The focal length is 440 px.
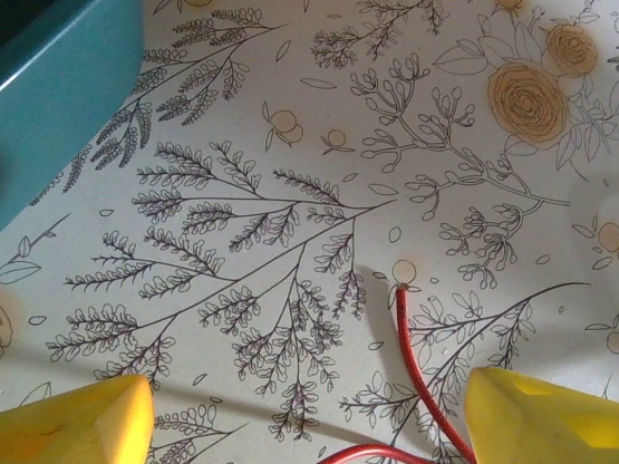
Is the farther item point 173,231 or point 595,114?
point 595,114

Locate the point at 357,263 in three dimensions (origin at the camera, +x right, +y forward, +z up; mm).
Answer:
(17, 152, -11)

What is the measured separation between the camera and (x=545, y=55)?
19.6 centimetres

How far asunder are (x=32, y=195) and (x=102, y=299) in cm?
3.6

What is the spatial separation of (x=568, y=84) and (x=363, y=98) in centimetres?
9.9

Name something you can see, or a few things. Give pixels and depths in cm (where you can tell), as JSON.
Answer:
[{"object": "red cable", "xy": [409, 357]}, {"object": "teal bin", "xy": [29, 100], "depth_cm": 8.6}, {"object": "flower-printed tabletop", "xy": [274, 134], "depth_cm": 15.7}]

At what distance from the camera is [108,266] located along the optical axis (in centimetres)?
13.4

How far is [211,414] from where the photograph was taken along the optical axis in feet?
0.427

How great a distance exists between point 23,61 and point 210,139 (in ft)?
0.250

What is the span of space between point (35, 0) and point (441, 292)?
17.2 centimetres

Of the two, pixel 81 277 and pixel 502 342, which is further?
pixel 502 342

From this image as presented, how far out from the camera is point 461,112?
0.583 feet

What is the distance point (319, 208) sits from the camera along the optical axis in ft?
0.505

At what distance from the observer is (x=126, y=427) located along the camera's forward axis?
0.082 meters

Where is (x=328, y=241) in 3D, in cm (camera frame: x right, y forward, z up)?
(0.7, 15.2, -0.3)

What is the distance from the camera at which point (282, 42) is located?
0.167m

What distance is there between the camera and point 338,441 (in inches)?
5.37

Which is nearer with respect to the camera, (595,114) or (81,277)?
(81,277)
